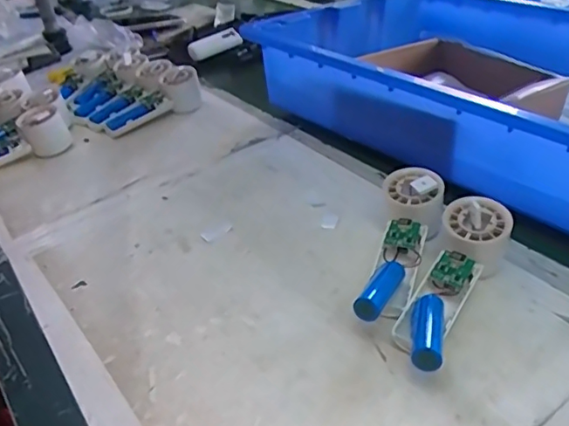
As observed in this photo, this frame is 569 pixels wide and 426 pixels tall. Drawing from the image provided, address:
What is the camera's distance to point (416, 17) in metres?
0.95

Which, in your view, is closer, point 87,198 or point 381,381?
point 381,381

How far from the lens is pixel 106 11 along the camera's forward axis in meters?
1.34

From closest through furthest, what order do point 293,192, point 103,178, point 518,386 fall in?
1. point 518,386
2. point 293,192
3. point 103,178

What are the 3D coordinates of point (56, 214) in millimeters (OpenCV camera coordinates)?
(-266, 2, 630)

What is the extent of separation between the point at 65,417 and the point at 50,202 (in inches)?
12.22

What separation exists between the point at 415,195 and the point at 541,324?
0.505 feet

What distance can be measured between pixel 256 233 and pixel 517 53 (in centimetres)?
54.7

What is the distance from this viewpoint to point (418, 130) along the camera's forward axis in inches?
23.37

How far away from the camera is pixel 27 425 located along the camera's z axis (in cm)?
41.0

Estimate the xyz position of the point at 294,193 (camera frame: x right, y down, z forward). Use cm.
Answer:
(1.1, -2.2, 61.2)

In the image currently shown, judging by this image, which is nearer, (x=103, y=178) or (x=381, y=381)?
(x=381, y=381)

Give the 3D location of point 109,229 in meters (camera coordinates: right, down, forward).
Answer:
(-0.195, 0.018, 0.602)

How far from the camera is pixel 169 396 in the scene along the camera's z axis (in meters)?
0.42

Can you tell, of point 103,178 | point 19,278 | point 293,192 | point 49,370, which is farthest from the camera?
point 103,178

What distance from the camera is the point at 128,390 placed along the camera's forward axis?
42.2 cm

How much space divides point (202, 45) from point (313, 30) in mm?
235

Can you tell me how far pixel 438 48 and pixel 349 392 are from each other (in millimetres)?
537

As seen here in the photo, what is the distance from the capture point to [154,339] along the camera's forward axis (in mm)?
463

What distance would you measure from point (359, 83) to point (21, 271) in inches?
16.71

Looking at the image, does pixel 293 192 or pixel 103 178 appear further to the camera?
pixel 103 178

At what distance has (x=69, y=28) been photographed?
3.517ft

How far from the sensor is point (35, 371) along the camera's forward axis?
44.9 centimetres
